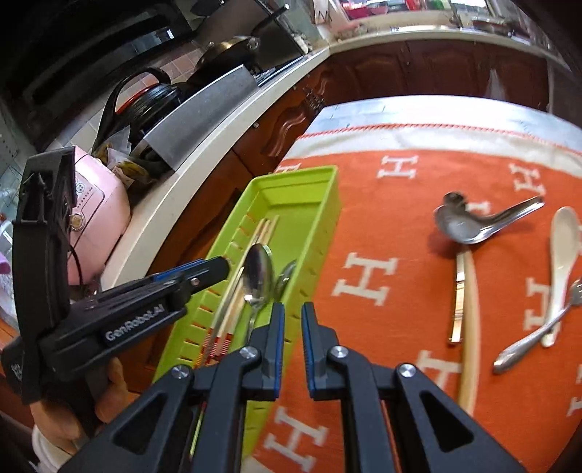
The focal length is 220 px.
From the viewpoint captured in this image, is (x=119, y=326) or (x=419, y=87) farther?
(x=419, y=87)

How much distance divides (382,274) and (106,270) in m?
0.408

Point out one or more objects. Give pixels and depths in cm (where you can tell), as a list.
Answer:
- steel ladle spoon (462, 226): 14.8 cm
- long wooden stick (469, 309): 12.1 cm
- white ceramic spoon (562, 255)
- fork (538, 335)
- pink cooker (98, 218)
- tray (327, 233): 21.0 cm

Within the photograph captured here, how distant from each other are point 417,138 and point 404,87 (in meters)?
0.825

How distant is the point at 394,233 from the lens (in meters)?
0.194

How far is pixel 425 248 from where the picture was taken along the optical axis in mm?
170

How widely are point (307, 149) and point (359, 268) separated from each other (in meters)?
0.245

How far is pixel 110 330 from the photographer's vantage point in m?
0.062

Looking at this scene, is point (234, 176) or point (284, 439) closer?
point (284, 439)

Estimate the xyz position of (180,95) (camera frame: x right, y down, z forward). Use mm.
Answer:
(-289, -403, 421)

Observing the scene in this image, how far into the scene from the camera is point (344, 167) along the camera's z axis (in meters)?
0.279

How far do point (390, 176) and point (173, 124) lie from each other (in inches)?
14.50

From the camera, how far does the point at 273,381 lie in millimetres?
69

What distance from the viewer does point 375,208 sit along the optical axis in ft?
0.719

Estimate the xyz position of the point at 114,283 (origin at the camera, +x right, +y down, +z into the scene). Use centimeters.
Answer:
(-23.7, 4.4, 22.7)

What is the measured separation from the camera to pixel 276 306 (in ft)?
0.377

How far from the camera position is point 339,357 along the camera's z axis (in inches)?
2.97

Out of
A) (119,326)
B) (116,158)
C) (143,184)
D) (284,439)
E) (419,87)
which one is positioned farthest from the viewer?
(419,87)
